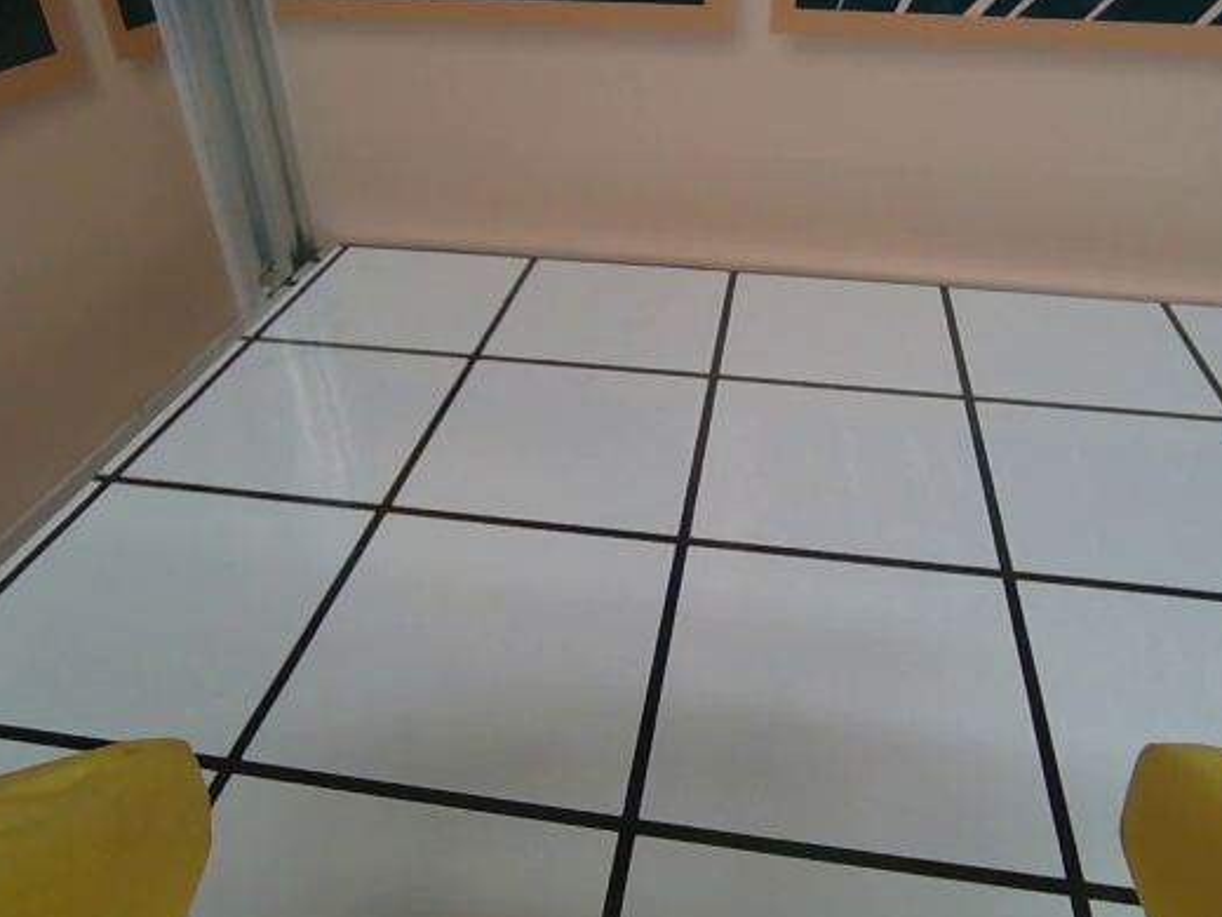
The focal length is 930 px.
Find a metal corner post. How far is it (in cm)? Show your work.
Pixel: (224, 83)
Endpoints: (181, 102), (281, 74)
Size in the image = √((281 − 181)² + (102 − 74)²) = 104 px
True size ≈ 5.2 cm
Distance from the camera = focal length × true size / size in the image = 930 × 5.2 / 104 = 46.5 cm
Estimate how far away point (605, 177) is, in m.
0.48
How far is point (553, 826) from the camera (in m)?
0.21
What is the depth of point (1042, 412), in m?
0.35
